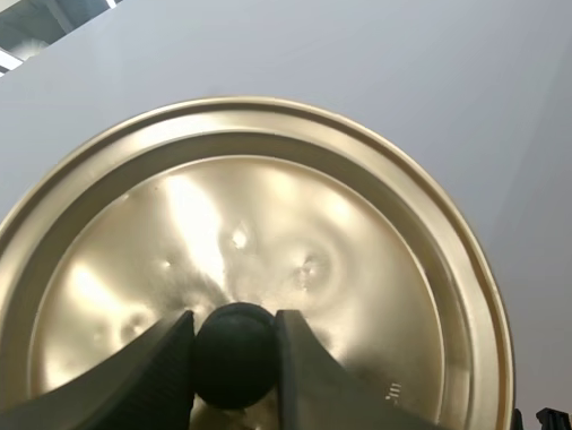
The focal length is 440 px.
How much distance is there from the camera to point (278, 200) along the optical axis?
154 mm

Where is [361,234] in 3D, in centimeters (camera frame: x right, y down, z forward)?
(2.6, 0.7, 15.2)

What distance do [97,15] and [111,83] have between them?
10.2 cm

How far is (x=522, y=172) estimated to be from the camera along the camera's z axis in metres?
0.56

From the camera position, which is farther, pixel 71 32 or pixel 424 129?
pixel 424 129

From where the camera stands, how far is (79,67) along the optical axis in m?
0.44

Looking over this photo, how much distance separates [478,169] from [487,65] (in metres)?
0.12

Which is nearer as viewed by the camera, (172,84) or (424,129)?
(172,84)

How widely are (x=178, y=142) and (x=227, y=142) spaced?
1.7cm

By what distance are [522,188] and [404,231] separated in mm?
492

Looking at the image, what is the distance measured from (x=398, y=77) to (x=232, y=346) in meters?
0.45

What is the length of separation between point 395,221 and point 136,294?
3.56 inches

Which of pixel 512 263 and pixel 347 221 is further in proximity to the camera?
pixel 512 263

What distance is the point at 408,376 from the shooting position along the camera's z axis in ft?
0.46

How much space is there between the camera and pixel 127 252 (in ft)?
0.49

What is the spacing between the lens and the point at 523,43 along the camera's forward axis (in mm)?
529

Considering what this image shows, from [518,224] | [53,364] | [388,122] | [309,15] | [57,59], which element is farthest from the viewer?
[518,224]

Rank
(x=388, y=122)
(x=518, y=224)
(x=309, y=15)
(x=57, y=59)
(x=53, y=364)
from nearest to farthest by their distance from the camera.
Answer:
(x=53, y=364)
(x=57, y=59)
(x=309, y=15)
(x=388, y=122)
(x=518, y=224)

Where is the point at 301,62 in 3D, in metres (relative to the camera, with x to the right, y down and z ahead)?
(0.016, -0.164, 0.476)

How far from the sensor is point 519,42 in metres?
0.53

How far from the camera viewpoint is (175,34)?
44.9cm

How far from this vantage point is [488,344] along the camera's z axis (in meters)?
0.13

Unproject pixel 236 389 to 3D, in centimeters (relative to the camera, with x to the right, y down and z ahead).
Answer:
(-1.3, 4.7, 11.7)
